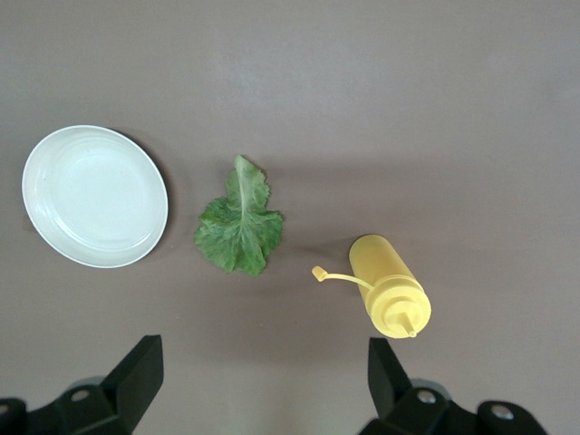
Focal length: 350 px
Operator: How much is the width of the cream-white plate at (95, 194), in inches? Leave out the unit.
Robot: 7.9
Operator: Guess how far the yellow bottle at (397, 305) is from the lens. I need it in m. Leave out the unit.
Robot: 0.348
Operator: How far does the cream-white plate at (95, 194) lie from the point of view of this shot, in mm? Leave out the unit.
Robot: 493
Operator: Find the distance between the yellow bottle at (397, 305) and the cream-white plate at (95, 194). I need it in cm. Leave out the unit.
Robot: 42.7
